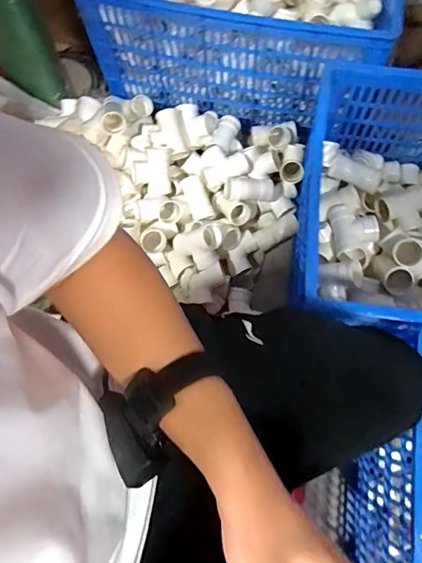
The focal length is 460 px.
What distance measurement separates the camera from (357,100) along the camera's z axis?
2.770ft

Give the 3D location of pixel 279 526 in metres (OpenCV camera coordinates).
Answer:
(0.043, 0.148, 0.297)

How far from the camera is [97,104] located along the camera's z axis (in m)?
1.08

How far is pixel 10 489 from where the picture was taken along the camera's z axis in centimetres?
25.9

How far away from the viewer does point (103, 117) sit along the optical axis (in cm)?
107.0

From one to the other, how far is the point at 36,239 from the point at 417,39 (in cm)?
122.5

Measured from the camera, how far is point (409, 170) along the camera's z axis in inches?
40.21

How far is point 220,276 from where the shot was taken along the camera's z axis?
104.3 centimetres

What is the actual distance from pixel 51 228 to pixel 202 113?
909 millimetres

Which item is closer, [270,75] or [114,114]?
[270,75]

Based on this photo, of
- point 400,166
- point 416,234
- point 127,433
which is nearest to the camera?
point 127,433

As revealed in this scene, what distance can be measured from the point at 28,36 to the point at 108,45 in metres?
0.31

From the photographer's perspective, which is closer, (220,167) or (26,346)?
(26,346)

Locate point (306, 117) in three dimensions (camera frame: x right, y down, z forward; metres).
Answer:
(0.240, -0.412, 1.091)

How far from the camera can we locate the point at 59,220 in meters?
0.28

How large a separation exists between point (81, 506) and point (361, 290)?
66.5cm

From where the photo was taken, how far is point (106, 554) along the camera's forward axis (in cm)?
35.0

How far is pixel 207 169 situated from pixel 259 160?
0.13 m

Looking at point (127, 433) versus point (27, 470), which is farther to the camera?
point (127, 433)

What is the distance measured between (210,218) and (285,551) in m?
0.85

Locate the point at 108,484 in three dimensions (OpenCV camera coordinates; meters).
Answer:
(-0.075, 0.148, 0.366)

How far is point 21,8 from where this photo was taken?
1.07m

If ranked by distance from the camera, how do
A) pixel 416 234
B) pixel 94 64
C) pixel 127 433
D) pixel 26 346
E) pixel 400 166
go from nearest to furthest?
pixel 26 346 < pixel 127 433 < pixel 416 234 < pixel 400 166 < pixel 94 64
